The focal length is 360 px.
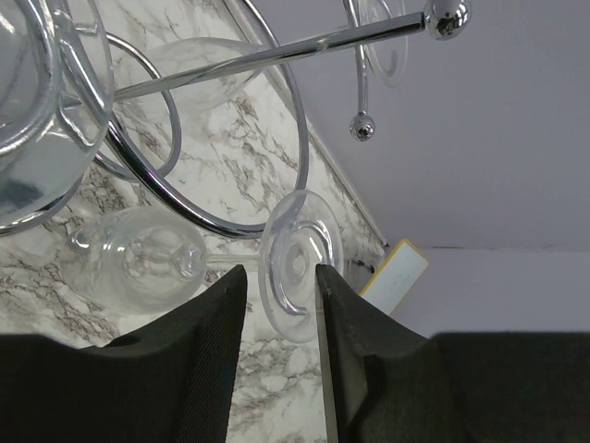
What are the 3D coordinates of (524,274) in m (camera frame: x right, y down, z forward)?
(0.587, 0.134, 0.910)

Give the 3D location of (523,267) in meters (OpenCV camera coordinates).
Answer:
(0.589, 0.119, 0.917)

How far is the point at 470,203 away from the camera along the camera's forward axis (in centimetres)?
80.4

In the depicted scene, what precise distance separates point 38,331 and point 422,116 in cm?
59.2

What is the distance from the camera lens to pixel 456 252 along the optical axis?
101.8cm

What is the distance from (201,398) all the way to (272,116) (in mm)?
529

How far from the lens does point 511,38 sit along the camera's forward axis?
453 millimetres

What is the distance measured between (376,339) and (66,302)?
0.311 meters

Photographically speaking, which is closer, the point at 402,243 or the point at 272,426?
the point at 272,426

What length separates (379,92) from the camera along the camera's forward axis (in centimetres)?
58.5

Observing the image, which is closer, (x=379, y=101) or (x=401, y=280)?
(x=379, y=101)

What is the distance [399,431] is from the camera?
0.142 ft

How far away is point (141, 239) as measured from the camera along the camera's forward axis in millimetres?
216

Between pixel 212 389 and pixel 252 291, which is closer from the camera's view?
pixel 212 389

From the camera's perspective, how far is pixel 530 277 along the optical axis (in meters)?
0.900

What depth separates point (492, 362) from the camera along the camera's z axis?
0.032m

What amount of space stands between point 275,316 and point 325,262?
40 millimetres

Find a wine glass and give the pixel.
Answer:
[139,264]
